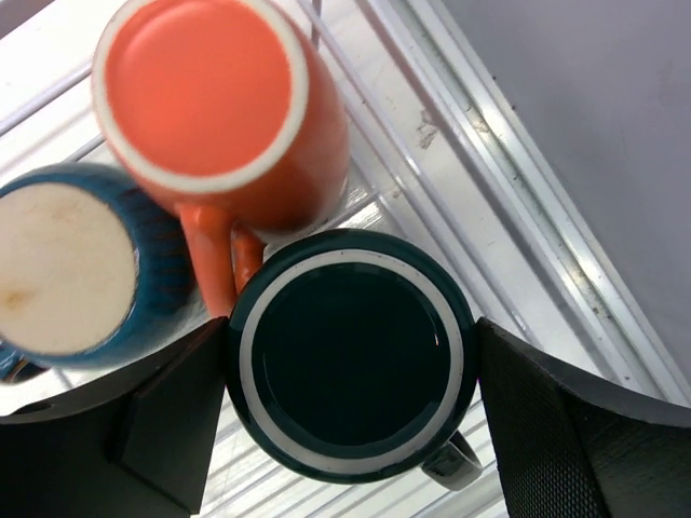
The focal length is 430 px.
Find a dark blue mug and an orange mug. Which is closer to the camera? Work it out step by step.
Dark blue mug: pixel (97, 281), depth: about 15.3 cm
Orange mug: pixel (219, 110), depth: about 11.3 cm
Compare the depths: 11.3 < 15.3
Closer: orange mug
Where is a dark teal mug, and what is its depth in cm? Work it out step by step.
Pixel: (353, 366)
Edges: (354, 230), (354, 482)
Size in pixels = 482 - 230 = 252 px
Real size: about 7.5 cm
Distance from the camera = focal length * real size / size in pixels = 430 * 7.5 / 252 = 12.8 cm
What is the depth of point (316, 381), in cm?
12.7
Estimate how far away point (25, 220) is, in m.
0.152
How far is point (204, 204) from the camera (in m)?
0.117
